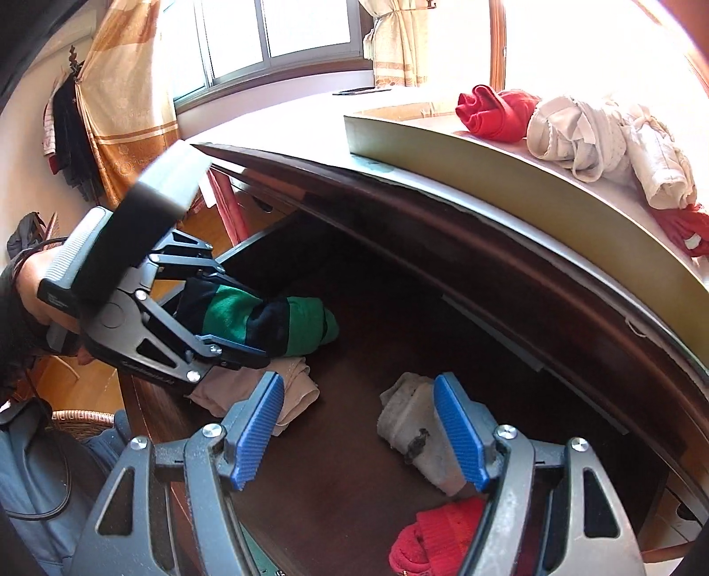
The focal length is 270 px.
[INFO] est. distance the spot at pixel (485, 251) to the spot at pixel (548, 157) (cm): 15.4
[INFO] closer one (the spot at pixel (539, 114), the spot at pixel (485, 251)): spot at pixel (485, 251)
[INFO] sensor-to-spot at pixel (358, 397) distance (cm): 21.7
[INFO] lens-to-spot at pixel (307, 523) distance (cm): 15.2
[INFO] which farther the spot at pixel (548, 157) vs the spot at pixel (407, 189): spot at pixel (548, 157)
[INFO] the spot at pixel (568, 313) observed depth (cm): 8.7
